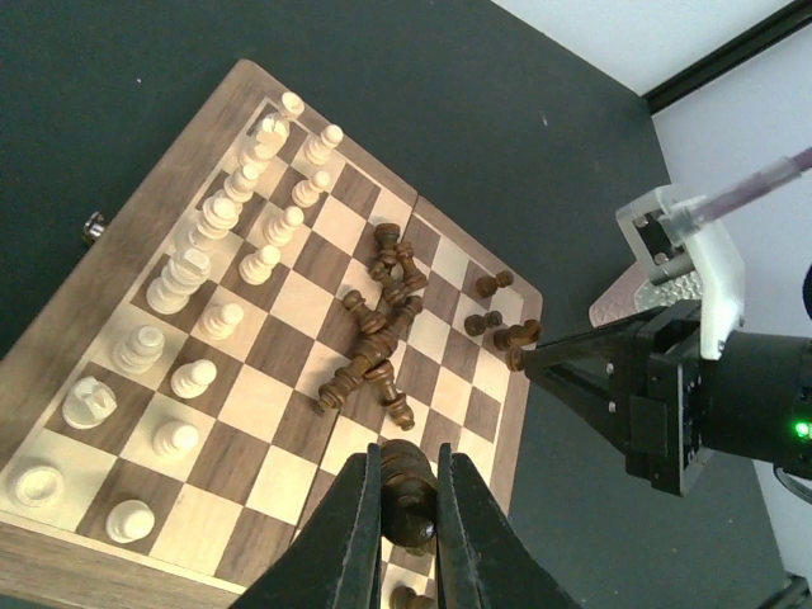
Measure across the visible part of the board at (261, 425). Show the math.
Actual size ≈ 27.8 cm
Endpoints: (142, 576), (434, 206)
Size in pixels = √((434 − 142)² + (576 − 206)²) = 471 px
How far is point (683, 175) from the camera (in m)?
0.79
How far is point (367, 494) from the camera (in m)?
0.07
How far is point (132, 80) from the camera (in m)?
0.28
